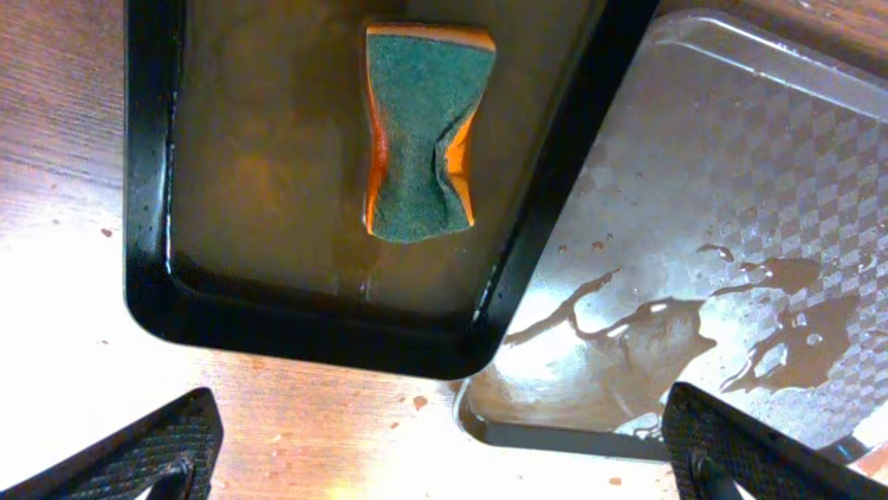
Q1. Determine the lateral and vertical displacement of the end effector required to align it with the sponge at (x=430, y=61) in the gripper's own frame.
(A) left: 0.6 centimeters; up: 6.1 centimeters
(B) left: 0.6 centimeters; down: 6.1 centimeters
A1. A

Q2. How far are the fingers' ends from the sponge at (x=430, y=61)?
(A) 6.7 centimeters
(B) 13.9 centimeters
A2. B

